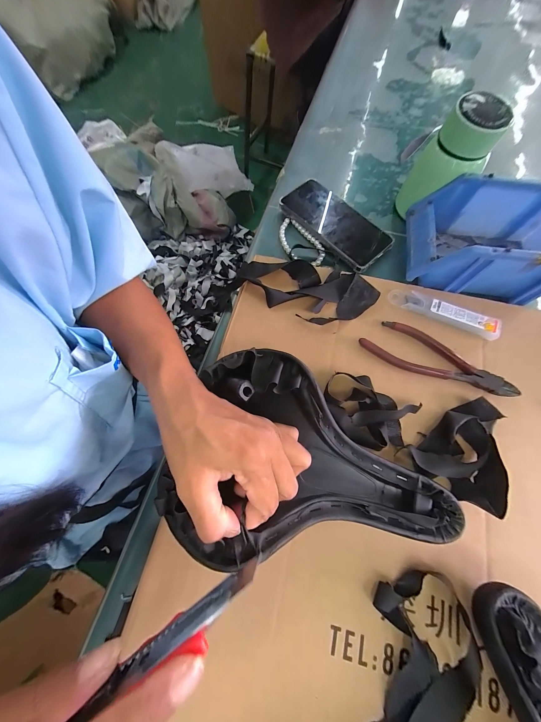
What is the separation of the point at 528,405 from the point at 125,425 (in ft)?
1.481

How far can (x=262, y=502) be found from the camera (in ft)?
0.512

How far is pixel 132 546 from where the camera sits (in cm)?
24.0

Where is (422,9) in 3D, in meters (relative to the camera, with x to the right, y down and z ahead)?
(0.424, -0.981, 0.654)

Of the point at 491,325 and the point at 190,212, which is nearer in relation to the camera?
the point at 491,325

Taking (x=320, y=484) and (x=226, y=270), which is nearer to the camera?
(x=320, y=484)

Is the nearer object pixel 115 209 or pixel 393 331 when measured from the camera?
pixel 115 209

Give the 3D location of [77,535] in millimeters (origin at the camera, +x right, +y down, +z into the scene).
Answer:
(-262, 236, 316)

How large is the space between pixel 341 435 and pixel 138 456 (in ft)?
0.991

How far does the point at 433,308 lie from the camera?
0.917 ft

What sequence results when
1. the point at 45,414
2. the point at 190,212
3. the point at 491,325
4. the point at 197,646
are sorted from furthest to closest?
the point at 190,212
the point at 491,325
the point at 45,414
the point at 197,646

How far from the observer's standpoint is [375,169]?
401 mm

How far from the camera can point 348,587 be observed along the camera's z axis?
20.8cm

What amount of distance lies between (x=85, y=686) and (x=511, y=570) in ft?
1.060

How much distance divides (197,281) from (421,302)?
98.9cm

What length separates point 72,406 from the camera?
0.177 metres

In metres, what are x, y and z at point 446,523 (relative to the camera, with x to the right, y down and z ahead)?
(0.144, 0.133, 0.190)

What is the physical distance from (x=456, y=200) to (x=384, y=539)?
0.410 m

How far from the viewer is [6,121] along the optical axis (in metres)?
0.120

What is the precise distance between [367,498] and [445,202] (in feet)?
1.235

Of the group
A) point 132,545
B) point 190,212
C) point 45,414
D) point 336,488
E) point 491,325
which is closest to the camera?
point 45,414

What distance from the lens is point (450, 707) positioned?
0.179 meters

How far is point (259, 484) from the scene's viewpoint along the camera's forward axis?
0.154 m
